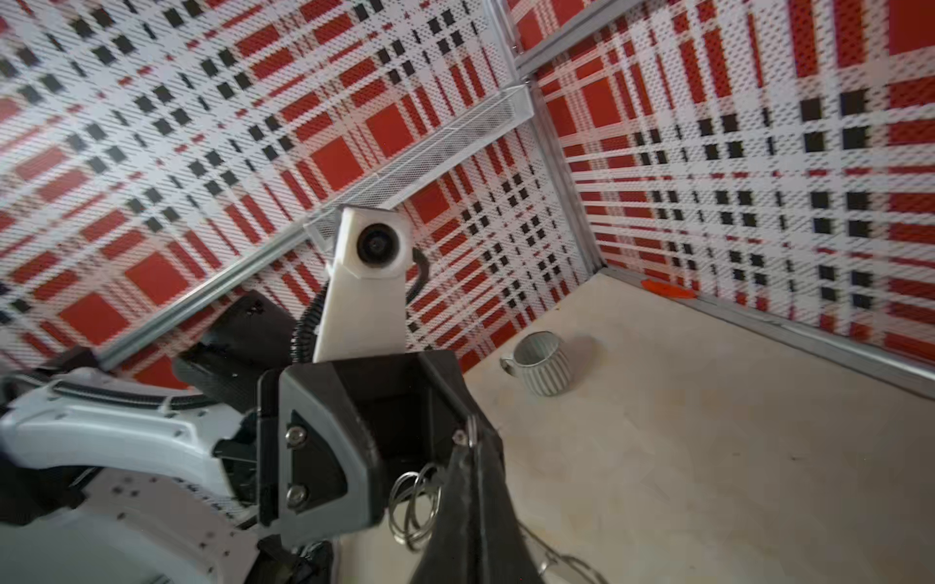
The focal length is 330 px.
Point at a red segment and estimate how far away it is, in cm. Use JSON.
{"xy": [336, 161], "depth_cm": 61.2}
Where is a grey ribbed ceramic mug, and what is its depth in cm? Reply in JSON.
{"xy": [527, 366], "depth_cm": 53.2}
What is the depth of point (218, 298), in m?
0.603
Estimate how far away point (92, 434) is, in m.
0.252
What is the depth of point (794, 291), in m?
0.466
